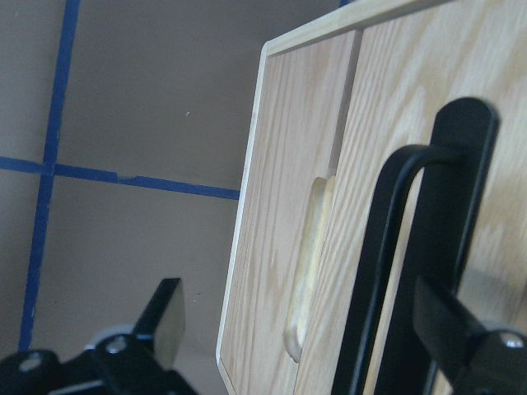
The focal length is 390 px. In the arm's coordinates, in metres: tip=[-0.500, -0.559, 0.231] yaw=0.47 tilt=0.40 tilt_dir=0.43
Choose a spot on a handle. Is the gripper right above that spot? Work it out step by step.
Handle: at (387, 272)
Spot straight below the gripper: (191, 188)
Error right in the picture ≈ 0.026 m
Error up in the picture ≈ 0.013 m (measured parallel to the ground, though from here the point appears below the landing spot)
Picture right, in the arm's axes = (cos(yaw), sin(yaw)) = (cos(0.47), sin(0.47)) = (0.892, 0.453)
Picture up, in the arm's axes = (-sin(yaw), cos(yaw)) = (-0.453, 0.892)
Move = error right * picture right + error up * picture up = 0.026 * (0.892, 0.453) + 0.013 * (-0.453, 0.892) = (0.017, 0.023) m
Target = tip + move = (-0.500, -0.559) + (0.017, 0.023) = (-0.483, -0.536) m
Length of the move = sqrt(0.017^2 + 0.023^2) = 0.029 m
Lined up (within 0.02 m)? 0.029 >= 0.02, so no
